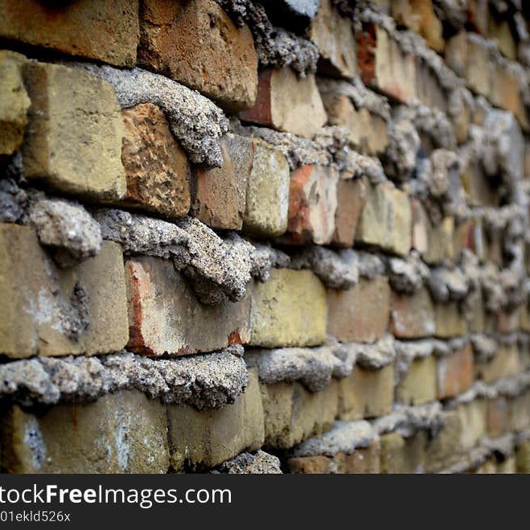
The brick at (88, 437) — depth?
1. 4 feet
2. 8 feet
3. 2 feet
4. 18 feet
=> 1. 4 feet
